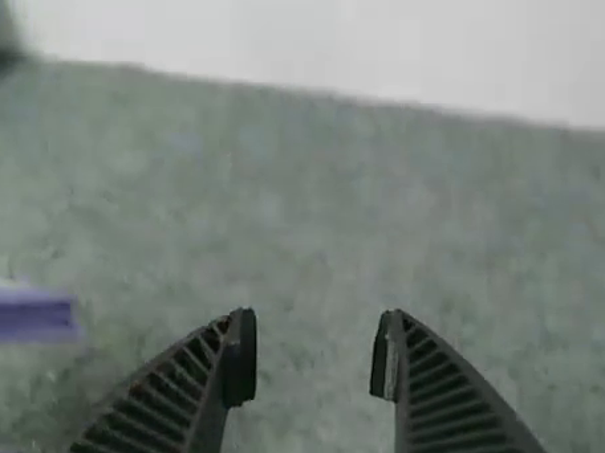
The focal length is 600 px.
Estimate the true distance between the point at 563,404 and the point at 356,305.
11.7 cm
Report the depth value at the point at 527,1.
40.4 cm
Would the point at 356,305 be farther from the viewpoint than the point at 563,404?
yep
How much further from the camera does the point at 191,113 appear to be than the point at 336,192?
7.1 cm
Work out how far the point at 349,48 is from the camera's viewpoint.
46.4 cm
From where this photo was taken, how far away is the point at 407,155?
43.5 cm
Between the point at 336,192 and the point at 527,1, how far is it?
18.3 cm
